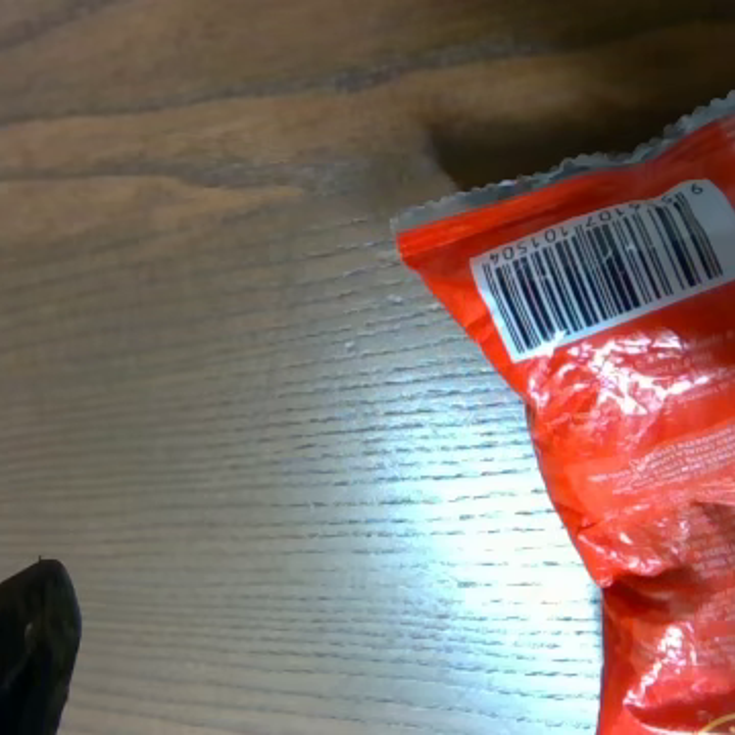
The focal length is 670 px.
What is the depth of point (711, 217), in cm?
10.9
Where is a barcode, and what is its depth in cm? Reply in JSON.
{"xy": [629, 258], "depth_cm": 11.3}
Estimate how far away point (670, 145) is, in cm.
12.2
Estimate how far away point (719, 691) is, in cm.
13.4
